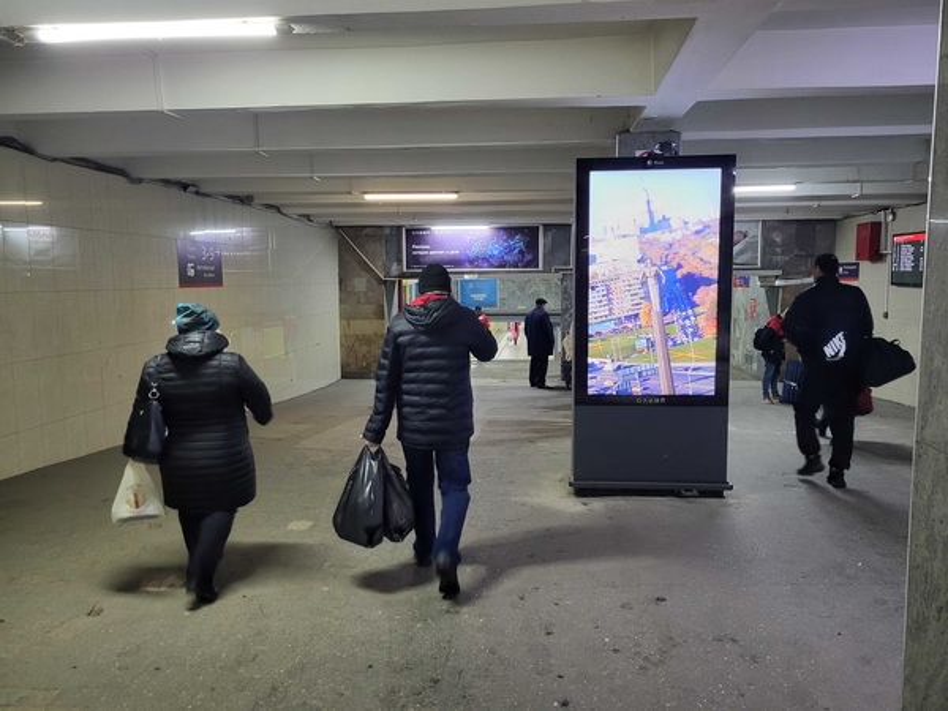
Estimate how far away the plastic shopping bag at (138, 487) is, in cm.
366.0
